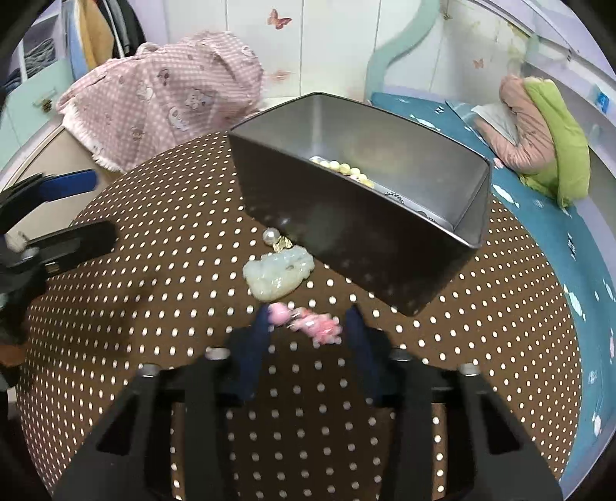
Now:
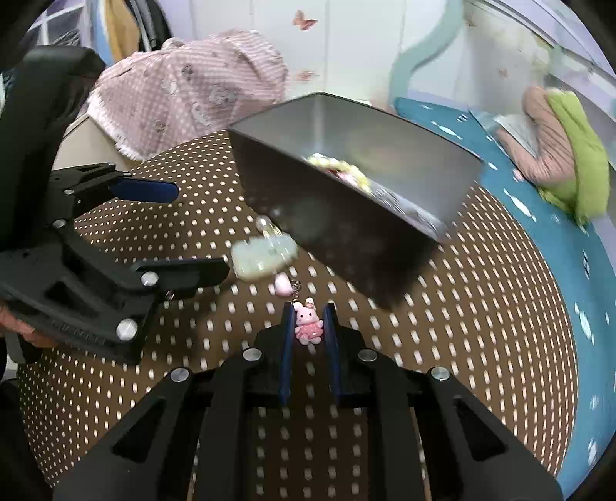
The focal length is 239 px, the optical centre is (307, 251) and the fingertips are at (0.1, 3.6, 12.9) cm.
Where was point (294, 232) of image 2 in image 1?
[306, 242]
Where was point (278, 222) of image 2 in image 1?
[287, 233]
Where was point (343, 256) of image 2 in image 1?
[360, 263]
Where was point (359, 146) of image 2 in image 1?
[357, 147]
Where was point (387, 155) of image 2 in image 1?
[386, 155]
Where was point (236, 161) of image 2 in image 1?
[234, 167]
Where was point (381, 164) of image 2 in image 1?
[380, 165]
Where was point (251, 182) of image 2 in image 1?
[253, 190]
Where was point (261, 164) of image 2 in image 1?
[267, 170]
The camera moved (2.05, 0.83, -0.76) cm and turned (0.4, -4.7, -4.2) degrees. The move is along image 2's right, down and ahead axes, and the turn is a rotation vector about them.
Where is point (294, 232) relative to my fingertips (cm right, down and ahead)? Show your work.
Same point in image 1: (306, 242)
Lens distortion: small
Corrected for the turn = (306, 242) rotated by (-0.4, 4.7, 4.2) degrees = (326, 244)
Parallax in x = 326 - 294 = 32 px
Pixels from centre = 326 - 307 = 19 px
Depth = (focal length * move right - pixels from centre * move ahead) / parallax = (239 * 2.05 - 19 * (-0.76)) / 32 = (489.95 - (-14.44)) / 32 = 504.39 / 32 = 15.8 cm
Right of the camera = (x - centre x) * depth / focal length = (294 - 307) * 15.8 / 239 = -0.9 cm
Down from the camera = (y - centre y) * depth / focal length = (232 - 251) * 15.8 / 239 = -1.3 cm
From the fingertips = (right, down, depth) - fingertips = (-0.9, -1.3, 15.8) - (0.1, 3.6, 12.9) = (-1.0, -4.9, 2.9) cm
Between the fingers? no
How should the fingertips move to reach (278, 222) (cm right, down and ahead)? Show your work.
Same point in image 1: (287, 233)
Lens distortion: small
Corrected for the turn = (287, 233) rotated by (-0.4, 4.7, 4.2) degrees = (308, 234)
Parallax in x = 308 - 278 = 30 px
Pixels from centre = 308 - 307 = 1 px
Depth = (focal length * move right - pixels from centre * move ahead) / parallax = (239 * 2.05 - 1 * (-0.76)) / 30 = (489.95 - (-0.76)) / 30 = 490.71 / 30 = 16.4 cm
Right of the camera = (x - centre x) * depth / focal length = (278 - 307) * 16.4 / 239 = -2.0 cm
Down from the camera = (y - centre y) * depth / focal length = (222 - 251) * 16.4 / 239 = -2.0 cm
From the fingertips = (right, down, depth) - fingertips = (-2.0, -2.0, 16.4) - (0.1, 3.6, 12.9) = (-2.1, -5.6, 3.5) cm
Between the fingers? no
